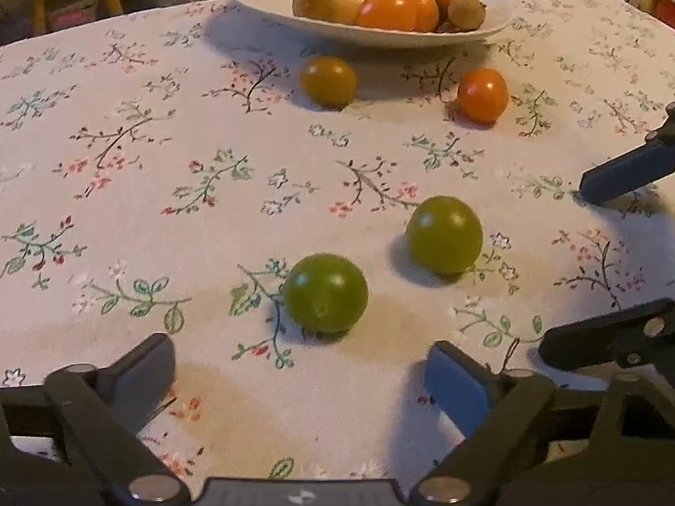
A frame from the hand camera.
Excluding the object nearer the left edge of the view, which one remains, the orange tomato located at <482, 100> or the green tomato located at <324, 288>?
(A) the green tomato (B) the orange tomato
(B)
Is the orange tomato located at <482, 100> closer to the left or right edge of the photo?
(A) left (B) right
(B)
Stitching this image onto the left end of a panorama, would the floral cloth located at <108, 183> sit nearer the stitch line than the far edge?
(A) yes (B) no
(B)
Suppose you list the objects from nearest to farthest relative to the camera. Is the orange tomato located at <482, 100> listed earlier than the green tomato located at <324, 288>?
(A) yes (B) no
(B)
